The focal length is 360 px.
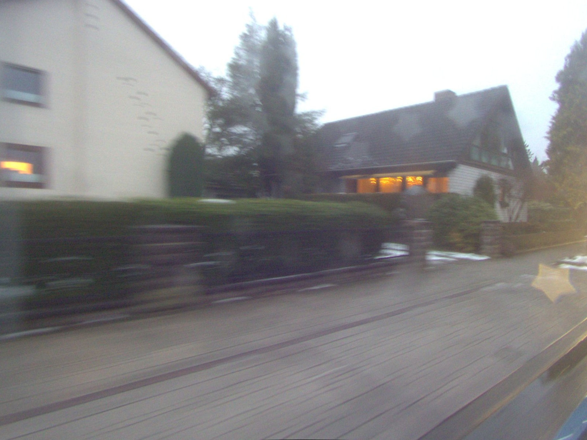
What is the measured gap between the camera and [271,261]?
21.1 feet

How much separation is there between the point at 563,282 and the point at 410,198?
24.2ft

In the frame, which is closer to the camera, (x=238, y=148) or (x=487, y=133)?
(x=487, y=133)

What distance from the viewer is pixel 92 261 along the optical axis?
476 centimetres

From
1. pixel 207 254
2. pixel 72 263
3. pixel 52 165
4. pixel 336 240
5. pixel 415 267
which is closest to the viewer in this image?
pixel 72 263

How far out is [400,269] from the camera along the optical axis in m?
8.34

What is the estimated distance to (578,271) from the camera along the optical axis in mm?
9139

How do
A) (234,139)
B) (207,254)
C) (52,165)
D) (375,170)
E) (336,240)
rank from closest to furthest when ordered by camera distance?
(207,254) → (336,240) → (52,165) → (375,170) → (234,139)

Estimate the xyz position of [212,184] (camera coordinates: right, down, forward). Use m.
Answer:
(-5.91, -2.49, 26.91)

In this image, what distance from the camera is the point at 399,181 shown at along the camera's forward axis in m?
19.6

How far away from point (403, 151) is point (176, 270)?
620 inches

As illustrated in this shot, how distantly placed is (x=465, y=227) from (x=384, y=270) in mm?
5905

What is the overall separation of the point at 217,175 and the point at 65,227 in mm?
23761

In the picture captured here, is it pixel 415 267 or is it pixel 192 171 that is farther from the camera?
pixel 192 171

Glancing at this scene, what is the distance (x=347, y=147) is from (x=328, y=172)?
316 centimetres

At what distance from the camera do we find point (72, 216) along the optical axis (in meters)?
4.58

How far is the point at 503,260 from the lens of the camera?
11606mm

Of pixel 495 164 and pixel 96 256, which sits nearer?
pixel 96 256

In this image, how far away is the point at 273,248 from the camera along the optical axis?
21.0 feet

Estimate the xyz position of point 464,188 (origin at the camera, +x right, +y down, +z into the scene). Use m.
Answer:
(6.43, -1.14, 13.50)

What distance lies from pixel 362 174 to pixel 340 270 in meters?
12.6

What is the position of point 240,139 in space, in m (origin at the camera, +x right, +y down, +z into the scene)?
(-3.37, -4.96, 23.52)

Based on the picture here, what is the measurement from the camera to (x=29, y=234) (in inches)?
169
